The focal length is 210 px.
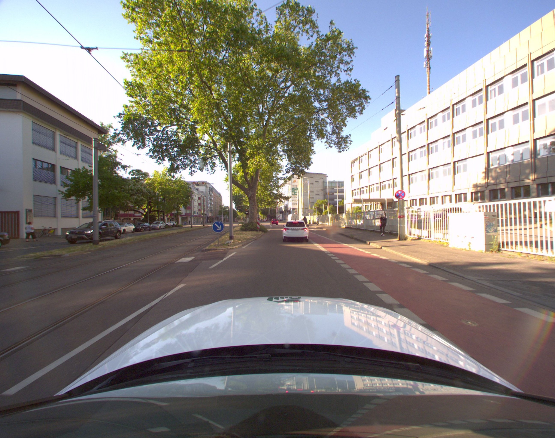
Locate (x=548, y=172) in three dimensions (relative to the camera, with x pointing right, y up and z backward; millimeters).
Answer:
(30023, 5016, -23325)

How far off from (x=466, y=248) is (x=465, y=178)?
106ft

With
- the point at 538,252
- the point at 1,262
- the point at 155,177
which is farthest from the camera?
the point at 155,177

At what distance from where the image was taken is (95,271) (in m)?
6.41

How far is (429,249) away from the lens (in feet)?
30.2

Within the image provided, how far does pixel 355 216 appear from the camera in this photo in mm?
24415

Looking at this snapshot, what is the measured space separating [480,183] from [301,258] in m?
36.5

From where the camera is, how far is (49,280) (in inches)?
216

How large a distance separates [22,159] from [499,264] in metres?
35.2

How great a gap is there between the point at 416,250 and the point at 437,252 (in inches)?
31.7

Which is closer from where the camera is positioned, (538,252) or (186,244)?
(538,252)

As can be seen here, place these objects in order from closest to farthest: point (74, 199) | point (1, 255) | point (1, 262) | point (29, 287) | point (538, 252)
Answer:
point (29, 287), point (538, 252), point (1, 262), point (1, 255), point (74, 199)

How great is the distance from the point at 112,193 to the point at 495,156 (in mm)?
50448

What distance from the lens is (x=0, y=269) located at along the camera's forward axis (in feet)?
23.0

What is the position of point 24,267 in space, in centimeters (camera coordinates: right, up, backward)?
(-886, -170, -716)

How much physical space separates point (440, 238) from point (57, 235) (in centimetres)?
3649

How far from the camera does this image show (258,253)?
915 centimetres

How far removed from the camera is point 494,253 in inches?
299

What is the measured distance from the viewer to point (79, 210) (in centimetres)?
2712

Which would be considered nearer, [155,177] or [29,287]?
[29,287]

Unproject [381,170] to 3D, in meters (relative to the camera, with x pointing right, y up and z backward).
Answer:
(25.22, 11.75, -52.16)

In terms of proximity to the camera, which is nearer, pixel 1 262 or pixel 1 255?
pixel 1 262

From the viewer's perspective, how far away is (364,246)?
11.5m
